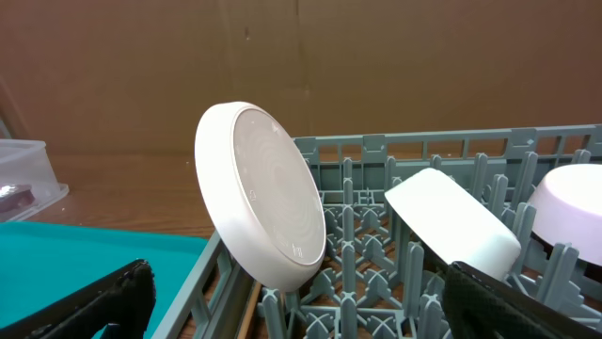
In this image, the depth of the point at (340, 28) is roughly 53 cm.
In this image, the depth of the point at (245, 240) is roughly 21 cm.
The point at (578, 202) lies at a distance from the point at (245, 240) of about 29 cm.
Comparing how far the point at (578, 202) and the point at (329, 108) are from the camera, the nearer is the point at (578, 202).
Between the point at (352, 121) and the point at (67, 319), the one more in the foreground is the point at (67, 319).
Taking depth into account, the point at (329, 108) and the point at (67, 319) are 57 cm apart.
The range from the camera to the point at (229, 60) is 60 cm.
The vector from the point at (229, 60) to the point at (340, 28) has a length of 22 cm.
